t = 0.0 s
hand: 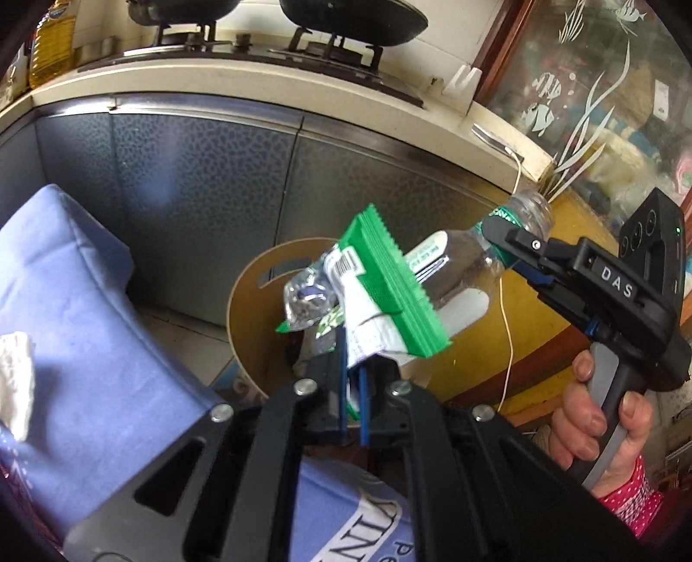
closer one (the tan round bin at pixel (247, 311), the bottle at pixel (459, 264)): the bottle
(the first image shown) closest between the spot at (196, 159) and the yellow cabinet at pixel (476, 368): the spot at (196, 159)
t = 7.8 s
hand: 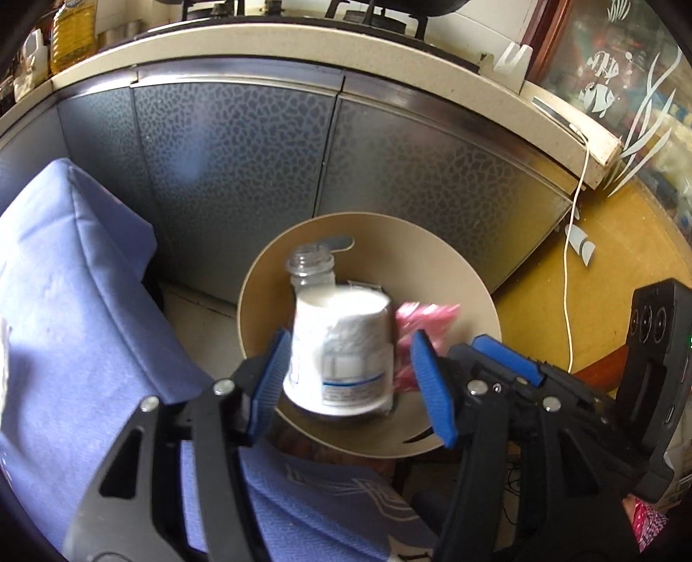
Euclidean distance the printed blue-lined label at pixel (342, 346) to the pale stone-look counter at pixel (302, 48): 12 inches
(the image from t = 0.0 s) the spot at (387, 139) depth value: 13 inches
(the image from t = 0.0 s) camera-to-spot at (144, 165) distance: 14 inches
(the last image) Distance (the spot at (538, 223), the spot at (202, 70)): 21 inches
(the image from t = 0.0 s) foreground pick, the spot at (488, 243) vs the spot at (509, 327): the spot at (488, 243)
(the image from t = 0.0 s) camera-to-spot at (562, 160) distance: 12 inches
